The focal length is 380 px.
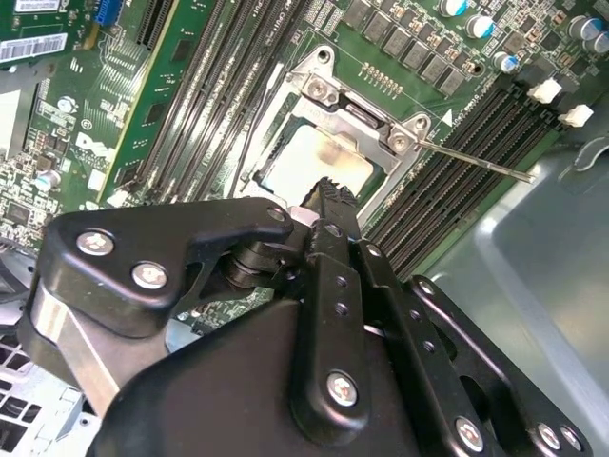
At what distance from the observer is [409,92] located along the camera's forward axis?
17.3 centimetres

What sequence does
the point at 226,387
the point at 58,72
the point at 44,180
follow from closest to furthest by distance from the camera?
the point at 226,387 → the point at 58,72 → the point at 44,180

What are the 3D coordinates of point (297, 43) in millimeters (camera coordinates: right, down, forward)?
(-2, -79, 163)

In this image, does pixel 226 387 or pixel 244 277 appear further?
pixel 244 277

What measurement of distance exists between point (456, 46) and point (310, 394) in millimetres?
161

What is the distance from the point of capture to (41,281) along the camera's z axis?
0.068m

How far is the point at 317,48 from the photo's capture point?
163 mm

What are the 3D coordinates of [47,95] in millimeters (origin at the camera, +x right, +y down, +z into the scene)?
(-121, -62, 177)

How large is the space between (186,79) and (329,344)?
0.144 metres

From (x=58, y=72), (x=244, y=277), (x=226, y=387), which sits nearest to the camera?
(x=226, y=387)

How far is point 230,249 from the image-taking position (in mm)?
106

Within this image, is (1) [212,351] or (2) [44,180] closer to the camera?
(1) [212,351]

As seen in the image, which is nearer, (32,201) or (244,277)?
(244,277)

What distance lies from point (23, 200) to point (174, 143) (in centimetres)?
9.9

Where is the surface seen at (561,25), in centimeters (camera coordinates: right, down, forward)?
(11.0, -8.5, 15.8)

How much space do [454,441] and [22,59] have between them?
160mm

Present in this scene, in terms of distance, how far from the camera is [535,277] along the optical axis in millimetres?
165

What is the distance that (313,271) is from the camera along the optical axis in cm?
9.4

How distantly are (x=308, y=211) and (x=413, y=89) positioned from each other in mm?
82

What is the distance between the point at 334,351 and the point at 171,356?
0.028m

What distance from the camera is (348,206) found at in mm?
154

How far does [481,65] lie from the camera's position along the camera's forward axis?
0.546 feet

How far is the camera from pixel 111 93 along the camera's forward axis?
17.6 centimetres
